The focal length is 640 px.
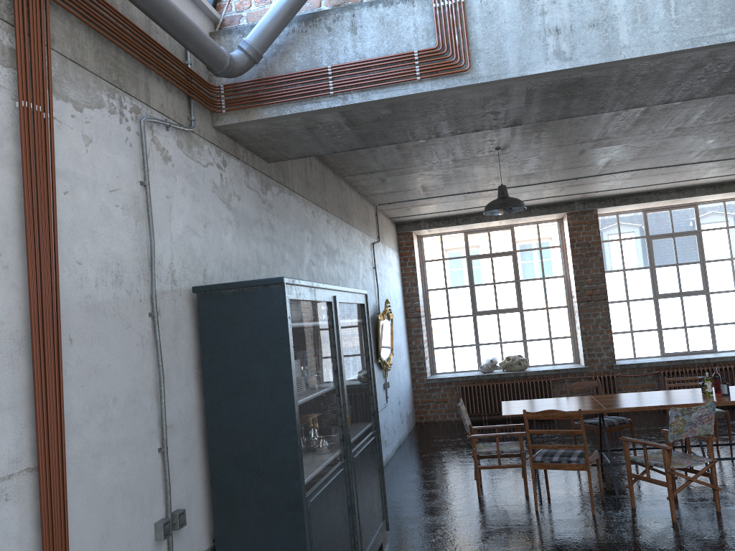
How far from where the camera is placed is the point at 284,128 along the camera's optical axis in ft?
14.9

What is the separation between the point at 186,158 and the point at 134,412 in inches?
64.0

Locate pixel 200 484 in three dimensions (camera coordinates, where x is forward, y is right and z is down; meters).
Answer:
(3.66, -0.96, 1.20)

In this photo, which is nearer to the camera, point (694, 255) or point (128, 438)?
point (128, 438)

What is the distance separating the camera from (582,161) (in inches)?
340

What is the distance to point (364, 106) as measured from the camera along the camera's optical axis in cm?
425

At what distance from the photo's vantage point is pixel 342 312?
5049 millimetres

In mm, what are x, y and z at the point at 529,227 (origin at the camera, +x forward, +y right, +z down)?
(12808, 3257, -960)

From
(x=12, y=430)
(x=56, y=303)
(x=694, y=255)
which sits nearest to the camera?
(x=12, y=430)

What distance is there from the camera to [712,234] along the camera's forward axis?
477 inches

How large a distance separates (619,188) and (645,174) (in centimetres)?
99

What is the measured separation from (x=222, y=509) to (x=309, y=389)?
856mm

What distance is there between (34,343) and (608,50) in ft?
11.4

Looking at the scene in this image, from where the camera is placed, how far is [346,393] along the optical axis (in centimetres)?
482

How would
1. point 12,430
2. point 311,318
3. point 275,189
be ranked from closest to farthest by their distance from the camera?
point 12,430 < point 311,318 < point 275,189

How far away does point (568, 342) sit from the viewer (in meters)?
12.5

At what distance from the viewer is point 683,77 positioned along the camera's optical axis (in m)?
4.26

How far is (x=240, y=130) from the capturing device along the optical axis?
177 inches

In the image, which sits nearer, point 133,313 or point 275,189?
point 133,313

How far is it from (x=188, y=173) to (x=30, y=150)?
1.44 meters

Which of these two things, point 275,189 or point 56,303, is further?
point 275,189

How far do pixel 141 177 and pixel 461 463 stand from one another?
21.4ft

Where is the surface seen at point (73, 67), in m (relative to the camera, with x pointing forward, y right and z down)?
(2.91, -1.35, -0.95)
